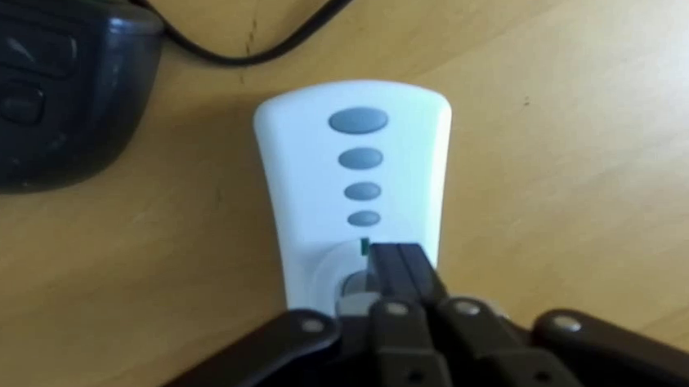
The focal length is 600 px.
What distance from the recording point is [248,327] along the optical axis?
213 millimetres

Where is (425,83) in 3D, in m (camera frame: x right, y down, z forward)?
(0.028, -0.038, 0.216)

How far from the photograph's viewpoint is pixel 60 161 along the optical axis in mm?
166

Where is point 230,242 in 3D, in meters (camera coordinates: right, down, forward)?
(-0.040, 0.018, 0.209)

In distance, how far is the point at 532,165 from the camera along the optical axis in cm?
22.5

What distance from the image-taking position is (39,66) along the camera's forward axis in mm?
156

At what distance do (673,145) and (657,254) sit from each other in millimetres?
40

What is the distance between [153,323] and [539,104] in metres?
0.158

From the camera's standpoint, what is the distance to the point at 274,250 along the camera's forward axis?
0.212m

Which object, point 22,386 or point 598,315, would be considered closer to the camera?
point 22,386

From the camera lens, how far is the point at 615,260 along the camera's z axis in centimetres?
23.4

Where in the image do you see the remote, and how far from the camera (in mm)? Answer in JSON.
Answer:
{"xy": [310, 171], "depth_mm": 183}

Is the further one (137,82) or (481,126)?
(481,126)

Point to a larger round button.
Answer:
[355, 283]

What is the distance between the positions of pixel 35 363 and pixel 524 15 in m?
0.211

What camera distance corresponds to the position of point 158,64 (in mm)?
200

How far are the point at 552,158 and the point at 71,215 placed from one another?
172mm

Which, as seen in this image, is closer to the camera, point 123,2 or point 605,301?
point 123,2

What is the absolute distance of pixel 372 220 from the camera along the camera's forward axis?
0.185 m
